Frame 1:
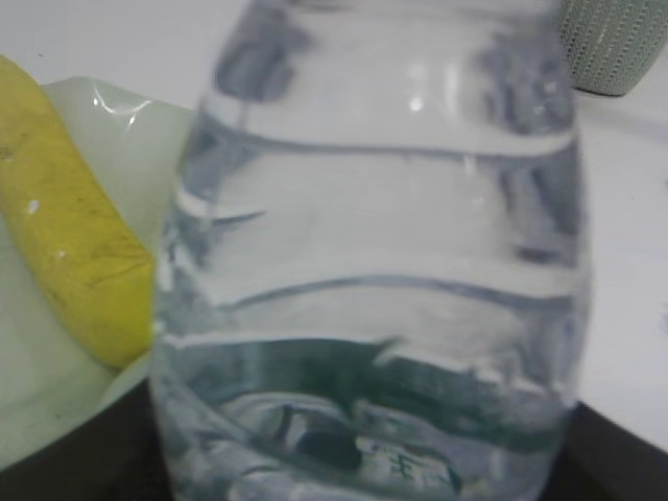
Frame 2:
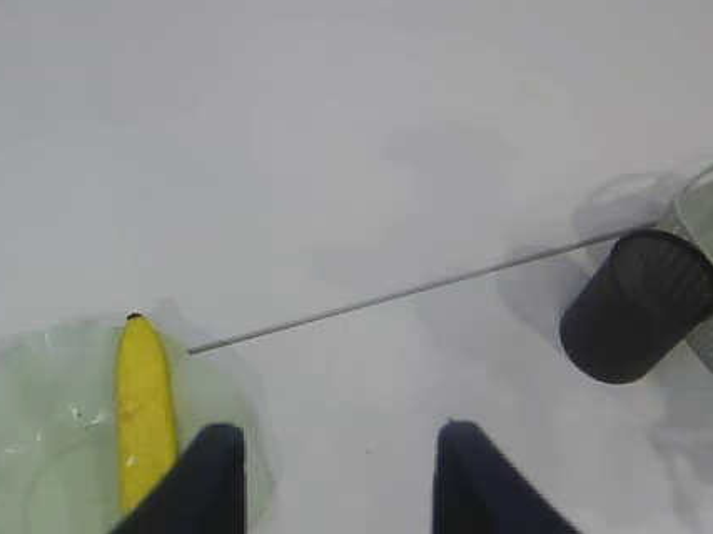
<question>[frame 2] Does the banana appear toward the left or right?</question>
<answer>Left.</answer>
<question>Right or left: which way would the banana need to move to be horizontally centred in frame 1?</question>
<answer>Right.</answer>
